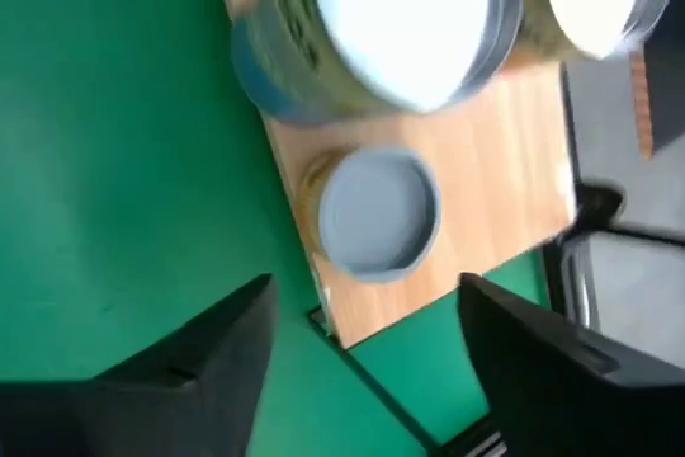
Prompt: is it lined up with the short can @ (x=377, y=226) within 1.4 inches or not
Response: Yep

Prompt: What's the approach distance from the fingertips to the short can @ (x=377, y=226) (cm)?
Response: 9.0 centimetres

